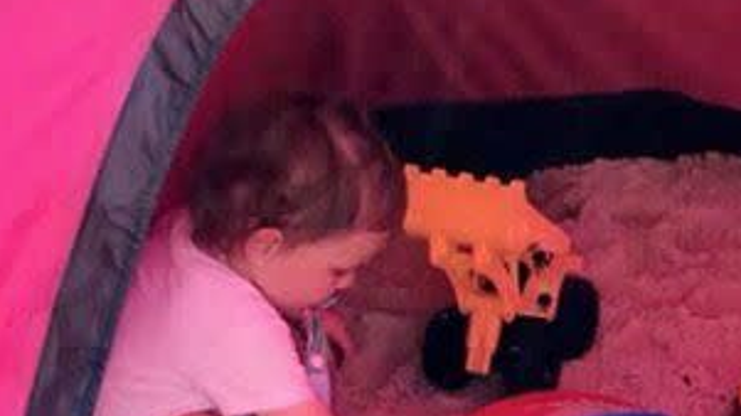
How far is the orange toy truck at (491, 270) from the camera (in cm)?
189.3
